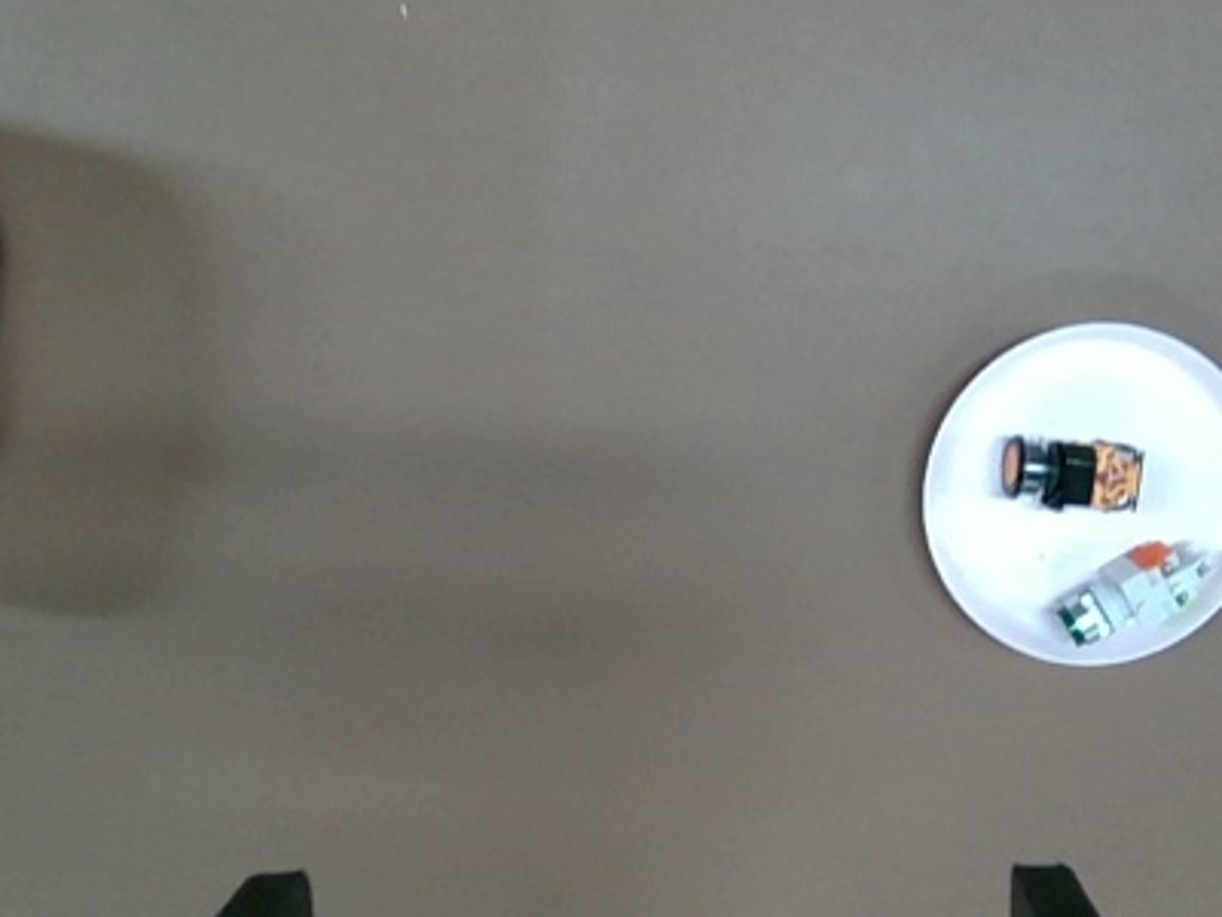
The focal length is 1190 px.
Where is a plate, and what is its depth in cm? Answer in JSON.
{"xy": [1196, 411], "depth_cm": 62.9}
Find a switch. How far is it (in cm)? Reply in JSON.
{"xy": [1061, 469], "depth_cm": 61.8}
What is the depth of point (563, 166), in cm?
62.3
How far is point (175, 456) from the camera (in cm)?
64.6
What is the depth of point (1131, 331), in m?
0.620
